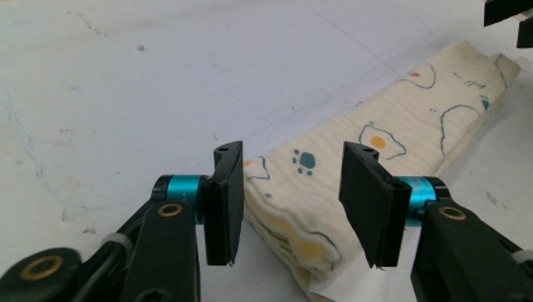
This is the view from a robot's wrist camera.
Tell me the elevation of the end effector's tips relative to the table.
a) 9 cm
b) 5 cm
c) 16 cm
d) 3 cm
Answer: b)
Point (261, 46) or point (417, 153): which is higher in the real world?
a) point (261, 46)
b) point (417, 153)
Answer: b)
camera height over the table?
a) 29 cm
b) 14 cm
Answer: b)
